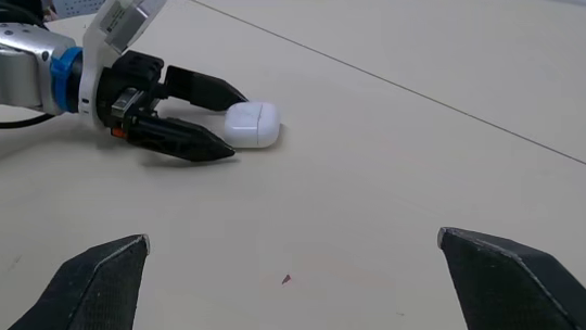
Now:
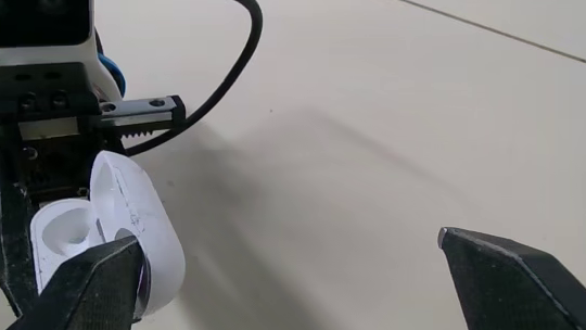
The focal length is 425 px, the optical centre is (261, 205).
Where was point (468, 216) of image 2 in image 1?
[424, 195]
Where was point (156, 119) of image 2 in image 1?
moved
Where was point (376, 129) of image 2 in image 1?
[353, 138]
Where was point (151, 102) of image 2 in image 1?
moved
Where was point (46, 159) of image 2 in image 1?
moved
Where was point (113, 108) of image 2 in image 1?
moved
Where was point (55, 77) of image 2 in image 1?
moved
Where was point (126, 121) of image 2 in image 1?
moved
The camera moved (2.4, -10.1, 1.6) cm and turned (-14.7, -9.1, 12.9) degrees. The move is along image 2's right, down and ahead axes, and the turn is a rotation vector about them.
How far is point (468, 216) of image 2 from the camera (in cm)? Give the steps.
Same point in image 1: (424, 195)
Lens distortion: small
Without the rotation = (424, 195) rotated by (14.7, 9.1, -12.9) degrees = (498, 28)
Disparity in y = 28 - 216 = -188 px
Pixels from centre = 28 - 205 = -177 px
Depth = (focal length * move down - pixels from centre * move ahead) / disparity = (425 * (-10.1) - (-177) * 1.6) / (-188) = (-4292.5 - (-283.2)) / (-188) = -4009.3 / (-188) = 21.3 cm
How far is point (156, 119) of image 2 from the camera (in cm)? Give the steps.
Same point in image 1: it moved, so can't triangulate
Depth: about 17.3 cm
